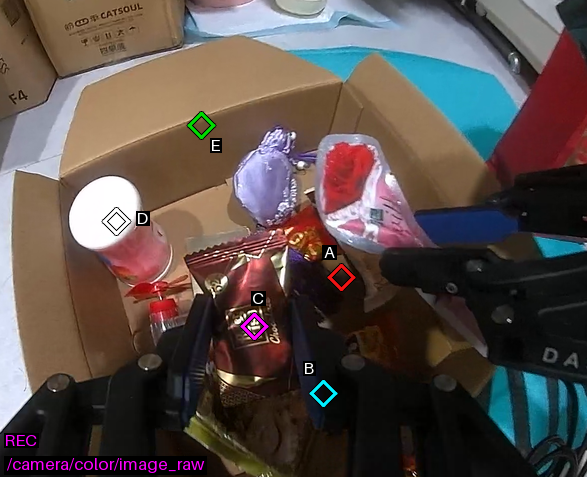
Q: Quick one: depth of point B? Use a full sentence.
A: Along the camera's viewing axis, point B is 7.7 cm out.
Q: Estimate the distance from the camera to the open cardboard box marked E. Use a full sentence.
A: In this image, the depth of the open cardboard box marked E is roughly 20.1 cm.
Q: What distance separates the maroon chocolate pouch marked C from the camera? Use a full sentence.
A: From the lens, the maroon chocolate pouch marked C is about 12.5 cm away.
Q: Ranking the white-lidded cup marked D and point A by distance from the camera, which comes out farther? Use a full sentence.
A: Comparing how far the white-lidded cup marked D and point A are from the camera, the farther is point A.
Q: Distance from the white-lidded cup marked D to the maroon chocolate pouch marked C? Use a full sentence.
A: distance from the maroon chocolate pouch marked C to the white-lidded cup marked D is roughly 9.8 cm
